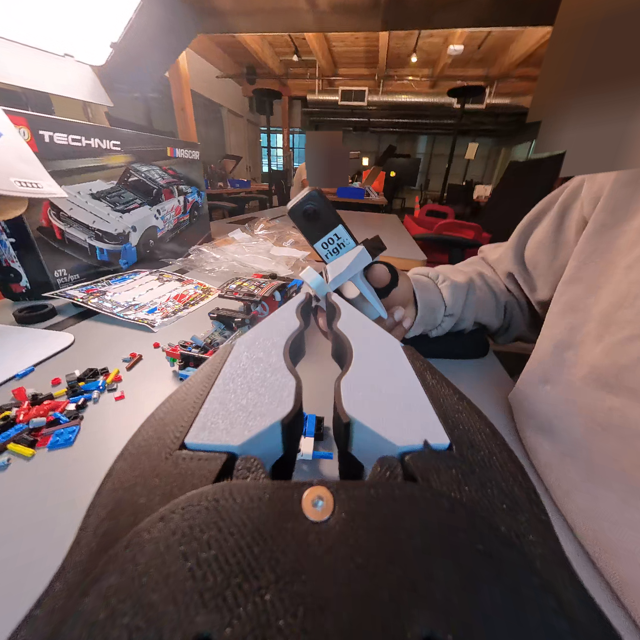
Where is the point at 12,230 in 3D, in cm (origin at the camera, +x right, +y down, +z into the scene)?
(-44.4, -12.9, 38.7)

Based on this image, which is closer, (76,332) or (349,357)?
(349,357)

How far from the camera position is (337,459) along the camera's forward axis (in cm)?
21.8

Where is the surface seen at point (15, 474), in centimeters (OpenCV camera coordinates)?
(-21.7, 11.0, 19.2)

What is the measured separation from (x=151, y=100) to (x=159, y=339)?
5063 mm

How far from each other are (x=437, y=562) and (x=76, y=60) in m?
0.820

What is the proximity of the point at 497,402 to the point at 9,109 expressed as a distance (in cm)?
70.6

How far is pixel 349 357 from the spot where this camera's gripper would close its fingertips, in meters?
0.067

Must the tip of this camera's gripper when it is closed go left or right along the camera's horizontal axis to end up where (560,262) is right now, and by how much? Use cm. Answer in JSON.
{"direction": "right", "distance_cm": 27.2}

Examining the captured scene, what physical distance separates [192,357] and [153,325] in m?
0.147

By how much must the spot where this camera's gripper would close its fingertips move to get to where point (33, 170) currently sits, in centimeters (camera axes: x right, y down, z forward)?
(-37.1, -18.0, 19.5)

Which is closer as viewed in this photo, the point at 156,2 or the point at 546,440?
the point at 546,440

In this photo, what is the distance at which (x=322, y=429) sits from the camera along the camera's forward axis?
0.783 ft

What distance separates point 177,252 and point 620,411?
2.469 ft

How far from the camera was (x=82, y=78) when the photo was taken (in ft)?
1.610

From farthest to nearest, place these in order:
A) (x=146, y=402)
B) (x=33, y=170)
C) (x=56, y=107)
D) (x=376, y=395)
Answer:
1. (x=56, y=107)
2. (x=33, y=170)
3. (x=146, y=402)
4. (x=376, y=395)

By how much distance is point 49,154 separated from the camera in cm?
39.6

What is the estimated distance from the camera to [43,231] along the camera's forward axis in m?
0.408

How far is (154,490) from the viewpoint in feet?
0.181

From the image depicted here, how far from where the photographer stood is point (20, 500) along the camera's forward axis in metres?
0.178

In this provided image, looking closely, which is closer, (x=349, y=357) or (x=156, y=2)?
(x=349, y=357)

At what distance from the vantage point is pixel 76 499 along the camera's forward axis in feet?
0.592

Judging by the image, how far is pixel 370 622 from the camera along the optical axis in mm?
38

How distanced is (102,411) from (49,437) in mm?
37

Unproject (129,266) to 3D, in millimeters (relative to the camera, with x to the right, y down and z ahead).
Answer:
(-387, -109, 546)

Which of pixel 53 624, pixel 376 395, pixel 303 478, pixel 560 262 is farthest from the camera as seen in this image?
pixel 560 262

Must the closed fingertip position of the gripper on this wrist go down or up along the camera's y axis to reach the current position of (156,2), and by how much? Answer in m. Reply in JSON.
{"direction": "up", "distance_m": 0.481}
